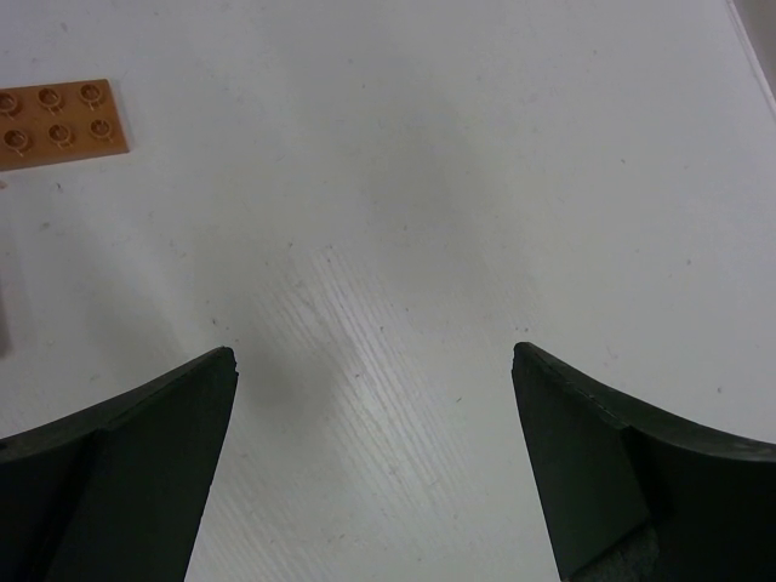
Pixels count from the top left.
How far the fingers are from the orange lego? The fingertips are 7.0 inches from the orange lego.
